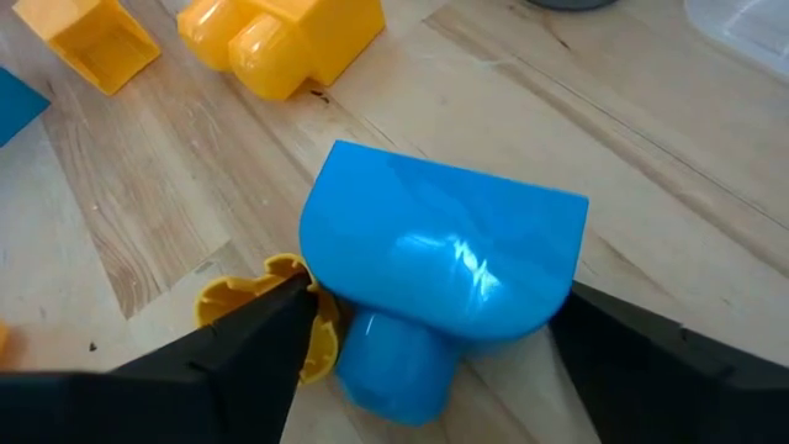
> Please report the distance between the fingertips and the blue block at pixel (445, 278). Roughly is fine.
3 cm.
